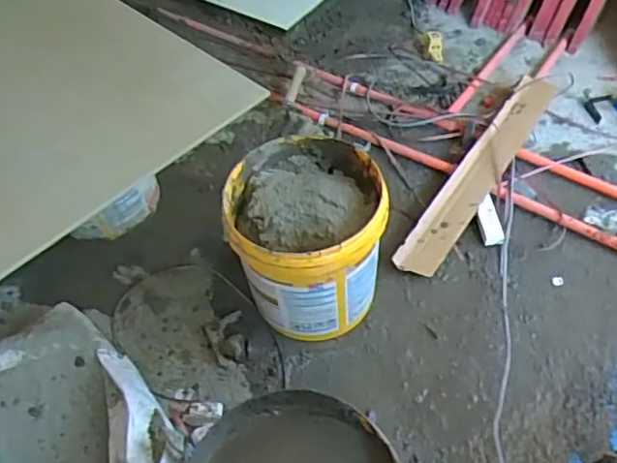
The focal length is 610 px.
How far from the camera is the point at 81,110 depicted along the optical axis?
1263 millimetres

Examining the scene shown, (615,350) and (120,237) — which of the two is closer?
(615,350)

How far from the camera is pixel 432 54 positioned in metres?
2.025

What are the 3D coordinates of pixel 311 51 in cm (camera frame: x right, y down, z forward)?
(1.0, -61.4, 208.0)

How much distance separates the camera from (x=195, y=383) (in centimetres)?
129.8

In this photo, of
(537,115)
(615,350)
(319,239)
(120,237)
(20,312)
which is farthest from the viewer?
(537,115)

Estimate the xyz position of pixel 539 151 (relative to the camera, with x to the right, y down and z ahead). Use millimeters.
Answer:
(636, -220, 1674)

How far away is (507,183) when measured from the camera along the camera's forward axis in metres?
1.581

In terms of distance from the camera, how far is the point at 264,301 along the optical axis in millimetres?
1287

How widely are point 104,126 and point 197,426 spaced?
0.649 m

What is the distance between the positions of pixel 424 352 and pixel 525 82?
939 millimetres

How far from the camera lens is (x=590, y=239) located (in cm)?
147.5

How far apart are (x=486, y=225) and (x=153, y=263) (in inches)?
33.94

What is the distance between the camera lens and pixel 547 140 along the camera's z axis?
1.716 metres

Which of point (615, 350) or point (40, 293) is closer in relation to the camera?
point (615, 350)

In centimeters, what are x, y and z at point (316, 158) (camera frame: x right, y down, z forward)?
(1.6, -15.5, 129.2)

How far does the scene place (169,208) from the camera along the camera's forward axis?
162.8cm

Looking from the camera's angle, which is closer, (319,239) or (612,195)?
(319,239)

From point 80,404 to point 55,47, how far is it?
727 millimetres

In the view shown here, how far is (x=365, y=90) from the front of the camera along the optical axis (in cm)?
191.1

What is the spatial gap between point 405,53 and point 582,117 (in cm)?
60.9

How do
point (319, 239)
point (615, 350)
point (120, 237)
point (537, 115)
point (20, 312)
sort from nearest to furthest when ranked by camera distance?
point (319, 239), point (615, 350), point (20, 312), point (120, 237), point (537, 115)

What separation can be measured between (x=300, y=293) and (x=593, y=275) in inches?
27.61
